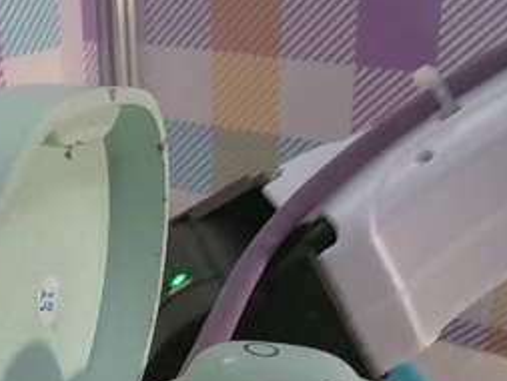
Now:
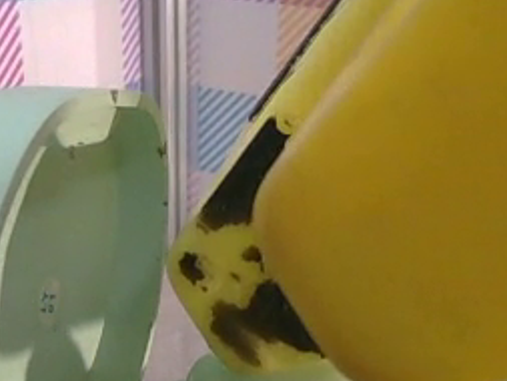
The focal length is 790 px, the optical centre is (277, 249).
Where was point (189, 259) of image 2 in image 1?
moved
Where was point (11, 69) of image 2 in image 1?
out of view
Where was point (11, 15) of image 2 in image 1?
out of view
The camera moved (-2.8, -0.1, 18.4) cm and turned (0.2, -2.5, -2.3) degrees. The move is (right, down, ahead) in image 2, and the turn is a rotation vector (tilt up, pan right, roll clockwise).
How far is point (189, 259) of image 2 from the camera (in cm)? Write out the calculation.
In image 1: it moved, so can't triangulate
Depth ≈ 7.8 cm
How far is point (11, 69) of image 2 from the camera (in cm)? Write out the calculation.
In image 1: out of view, so can't triangulate
Depth ≈ 64.2 cm
